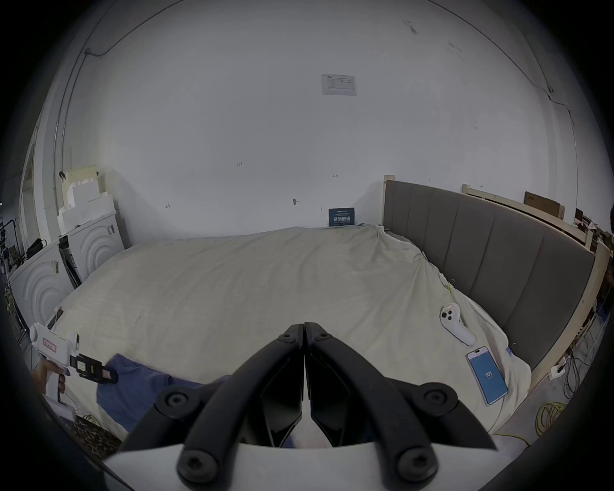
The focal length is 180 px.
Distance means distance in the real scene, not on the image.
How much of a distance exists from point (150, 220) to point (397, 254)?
68.96 inches

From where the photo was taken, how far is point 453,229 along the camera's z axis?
48.0 cm

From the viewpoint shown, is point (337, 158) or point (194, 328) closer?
point (194, 328)

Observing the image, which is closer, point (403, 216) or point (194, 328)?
point (194, 328)

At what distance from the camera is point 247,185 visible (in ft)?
3.594

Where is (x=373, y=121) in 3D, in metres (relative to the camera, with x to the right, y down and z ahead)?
(0.429, -0.814, 0.958)

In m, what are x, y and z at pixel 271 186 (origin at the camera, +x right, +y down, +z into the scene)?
(-0.230, -0.381, 1.107)

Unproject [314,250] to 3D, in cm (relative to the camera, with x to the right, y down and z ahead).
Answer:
(3.3, 2.0, 83.0)

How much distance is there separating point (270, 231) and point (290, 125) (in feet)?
2.331

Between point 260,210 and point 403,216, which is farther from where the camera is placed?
point 260,210

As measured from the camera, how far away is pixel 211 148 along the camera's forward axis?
0.980 metres

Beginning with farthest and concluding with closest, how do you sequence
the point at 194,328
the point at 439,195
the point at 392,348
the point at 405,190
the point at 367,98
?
the point at 367,98
the point at 405,190
the point at 439,195
the point at 194,328
the point at 392,348

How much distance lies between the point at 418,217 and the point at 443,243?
195 mm

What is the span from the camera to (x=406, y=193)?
784 mm

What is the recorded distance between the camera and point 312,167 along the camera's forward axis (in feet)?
3.524

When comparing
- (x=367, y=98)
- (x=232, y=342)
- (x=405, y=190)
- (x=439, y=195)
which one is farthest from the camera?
(x=367, y=98)

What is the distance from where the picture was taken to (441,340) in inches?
12.70

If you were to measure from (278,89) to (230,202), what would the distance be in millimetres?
812

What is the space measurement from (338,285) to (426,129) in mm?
1310

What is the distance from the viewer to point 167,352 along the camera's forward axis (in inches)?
12.66

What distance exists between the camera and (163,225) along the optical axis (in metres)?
1.150

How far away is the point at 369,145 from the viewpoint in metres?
1.024

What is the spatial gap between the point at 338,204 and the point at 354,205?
11.1 cm
